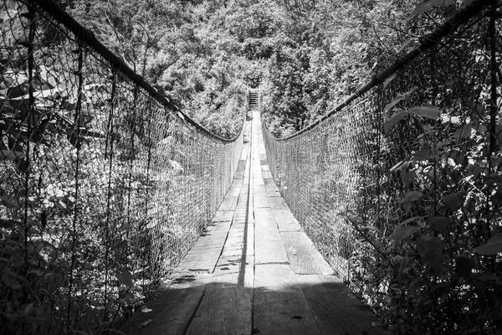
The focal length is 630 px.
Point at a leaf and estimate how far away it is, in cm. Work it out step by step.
Pixel: (431, 251)
Edge pixels: (423, 235), (440, 272)
Apparent size = sqrt((440 - 423)^2 + (272 - 235)^2) = 41 px
Actual size ≈ 12.7 cm
Distance from the camera = focal length * actual size / apparent size = 630 * 12.7 / 41 = 195.1 cm
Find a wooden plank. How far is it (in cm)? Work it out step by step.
Pixel: (268, 239)
Edge pixels: (259, 208), (274, 262)
Apparent size = sqrt((274 - 259)^2 + (262 - 208)^2) = 56 px
Actual size ≈ 40.6 cm
Distance from the camera = focal length * actual size / apparent size = 630 * 40.6 / 56 = 456.8 cm
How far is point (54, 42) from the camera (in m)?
2.31
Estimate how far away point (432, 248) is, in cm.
199.6
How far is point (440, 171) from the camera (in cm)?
217.0
